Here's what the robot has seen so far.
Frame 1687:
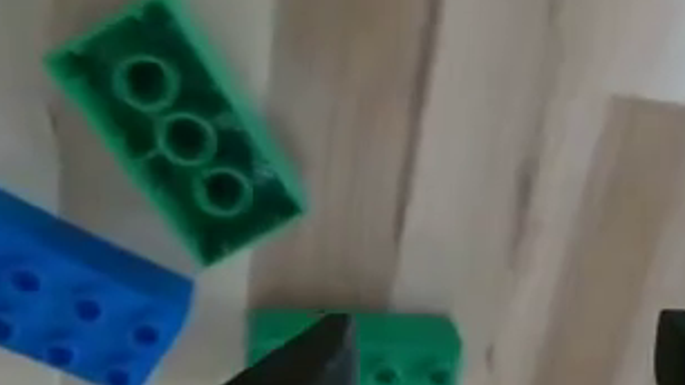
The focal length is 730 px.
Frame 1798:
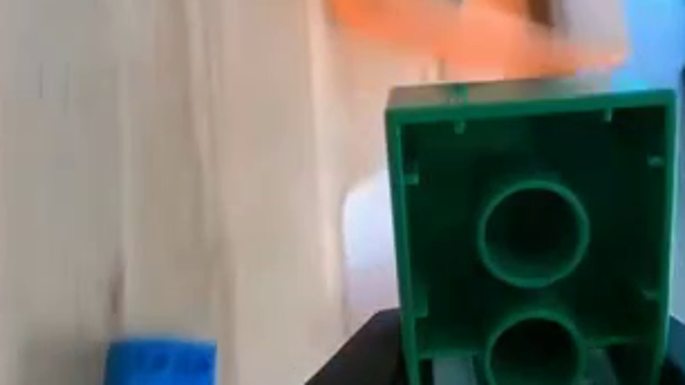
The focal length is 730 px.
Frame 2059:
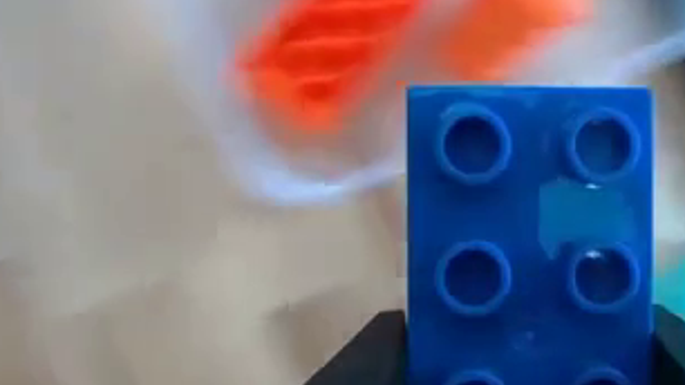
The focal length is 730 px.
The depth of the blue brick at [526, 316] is 88 mm.
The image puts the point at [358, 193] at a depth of 236 mm.
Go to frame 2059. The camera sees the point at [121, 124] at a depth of 223 mm.
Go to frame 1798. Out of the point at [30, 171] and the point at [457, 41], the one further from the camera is the point at [457, 41].
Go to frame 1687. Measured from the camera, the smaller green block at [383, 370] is 219 mm away.
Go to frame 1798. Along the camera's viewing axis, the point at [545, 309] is 78 mm out.
